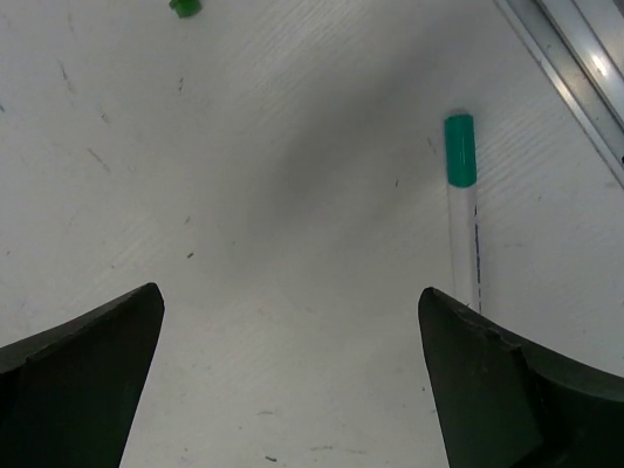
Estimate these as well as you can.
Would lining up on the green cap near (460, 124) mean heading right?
Yes.
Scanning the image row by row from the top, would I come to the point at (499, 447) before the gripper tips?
No.
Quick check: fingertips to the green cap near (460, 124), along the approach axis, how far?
Around 8.6 cm to go.
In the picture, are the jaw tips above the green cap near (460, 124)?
No.
